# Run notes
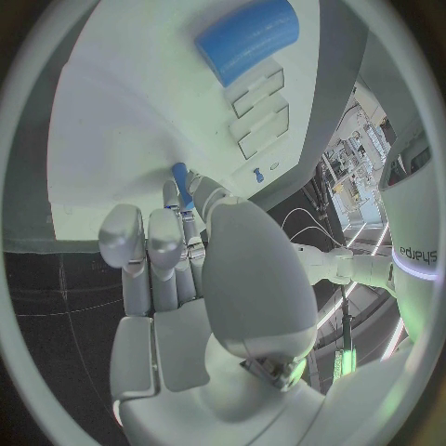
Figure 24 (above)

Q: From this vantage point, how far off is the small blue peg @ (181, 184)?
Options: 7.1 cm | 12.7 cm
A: 12.7 cm
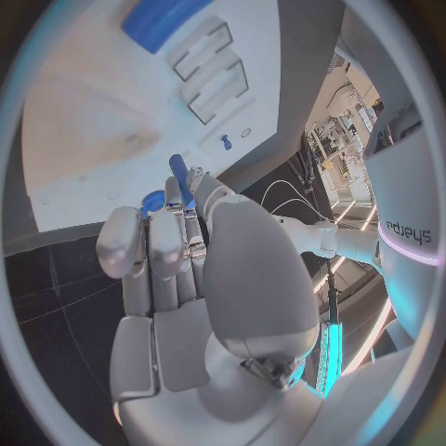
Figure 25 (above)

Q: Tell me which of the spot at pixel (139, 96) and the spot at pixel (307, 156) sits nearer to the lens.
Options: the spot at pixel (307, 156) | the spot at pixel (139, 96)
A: the spot at pixel (139, 96)
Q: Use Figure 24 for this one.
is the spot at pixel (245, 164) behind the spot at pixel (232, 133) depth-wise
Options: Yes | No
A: Yes
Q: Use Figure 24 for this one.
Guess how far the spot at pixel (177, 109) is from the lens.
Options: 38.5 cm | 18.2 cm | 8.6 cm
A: 8.6 cm
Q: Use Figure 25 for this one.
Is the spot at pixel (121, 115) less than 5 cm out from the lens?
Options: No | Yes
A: No
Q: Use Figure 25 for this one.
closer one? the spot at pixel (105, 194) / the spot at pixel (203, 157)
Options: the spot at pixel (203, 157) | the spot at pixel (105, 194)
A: the spot at pixel (105, 194)
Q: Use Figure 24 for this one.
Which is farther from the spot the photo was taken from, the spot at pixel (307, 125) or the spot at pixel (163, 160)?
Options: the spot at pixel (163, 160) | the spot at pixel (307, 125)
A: the spot at pixel (307, 125)
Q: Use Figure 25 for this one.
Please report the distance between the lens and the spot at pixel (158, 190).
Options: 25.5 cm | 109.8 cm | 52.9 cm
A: 25.5 cm
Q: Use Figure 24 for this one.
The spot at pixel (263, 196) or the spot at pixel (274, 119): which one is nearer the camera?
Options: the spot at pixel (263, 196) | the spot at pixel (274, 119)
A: the spot at pixel (274, 119)
